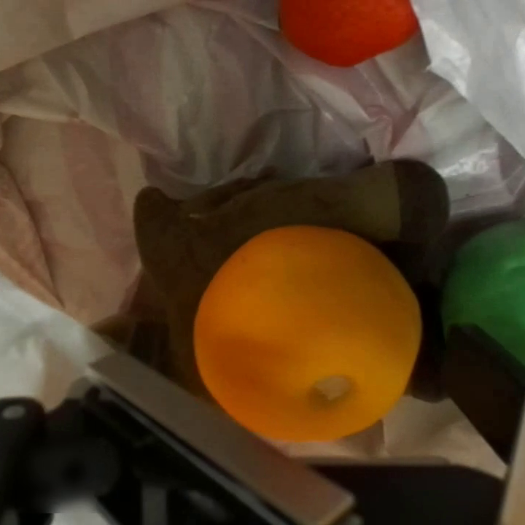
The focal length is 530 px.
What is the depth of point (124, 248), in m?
0.27
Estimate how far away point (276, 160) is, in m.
0.23
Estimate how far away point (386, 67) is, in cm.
19.3
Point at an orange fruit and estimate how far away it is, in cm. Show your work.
Pixel: (309, 318)
Opposite edges: (194, 333), (421, 333)
Apparent size = 421 − 194 = 227 px
True size ≈ 7.0 cm
Depth = focal length × true size ÷ apparent size = 530 × 7.0 ÷ 227 = 16.3 cm
